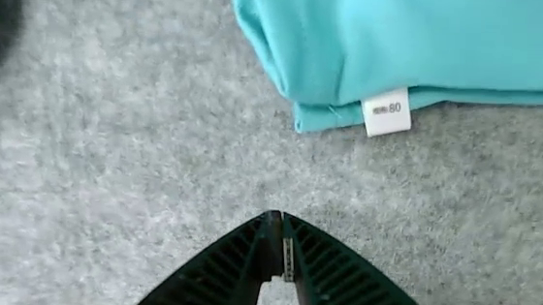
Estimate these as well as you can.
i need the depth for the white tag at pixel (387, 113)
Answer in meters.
0.141m.
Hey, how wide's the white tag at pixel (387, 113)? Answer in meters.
0.015m.
